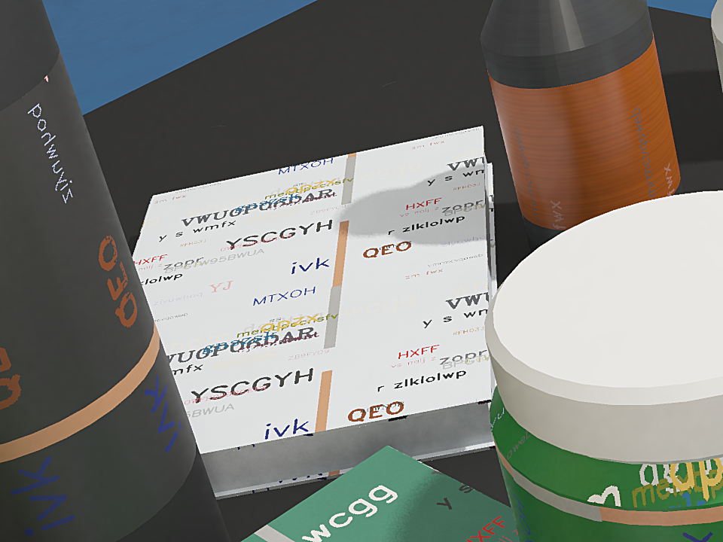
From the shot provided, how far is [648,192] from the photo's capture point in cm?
57.9

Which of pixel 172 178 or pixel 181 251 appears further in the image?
pixel 172 178

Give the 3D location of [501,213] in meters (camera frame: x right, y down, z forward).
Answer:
(0.048, -0.020, 0.640)

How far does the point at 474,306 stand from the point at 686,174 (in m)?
0.12

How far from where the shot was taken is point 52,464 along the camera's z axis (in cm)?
43.4

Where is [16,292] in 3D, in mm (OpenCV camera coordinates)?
(-77, 5, 417)

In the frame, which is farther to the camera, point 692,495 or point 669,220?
point 669,220

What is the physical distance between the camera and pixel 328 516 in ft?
1.50

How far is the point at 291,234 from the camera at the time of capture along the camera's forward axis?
0.63 metres

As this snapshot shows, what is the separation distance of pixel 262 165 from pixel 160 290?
124 mm

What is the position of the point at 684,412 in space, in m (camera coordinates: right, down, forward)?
(0.051, 0.022, 0.294)

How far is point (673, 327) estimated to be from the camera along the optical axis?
0.31m

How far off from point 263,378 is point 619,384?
26.1 cm

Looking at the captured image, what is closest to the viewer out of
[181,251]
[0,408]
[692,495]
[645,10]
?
[692,495]

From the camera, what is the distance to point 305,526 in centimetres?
45.6

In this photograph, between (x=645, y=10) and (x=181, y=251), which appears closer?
(x=645, y=10)

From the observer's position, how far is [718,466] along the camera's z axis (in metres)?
0.30

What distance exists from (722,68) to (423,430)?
167mm

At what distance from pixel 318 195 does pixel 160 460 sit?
0.695 feet

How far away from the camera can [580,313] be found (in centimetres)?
32.0

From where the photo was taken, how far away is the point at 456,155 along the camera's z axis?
652 mm

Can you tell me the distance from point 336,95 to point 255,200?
0.12 m

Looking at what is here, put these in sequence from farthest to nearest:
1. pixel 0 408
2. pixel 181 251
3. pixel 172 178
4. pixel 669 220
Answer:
pixel 172 178, pixel 181 251, pixel 0 408, pixel 669 220
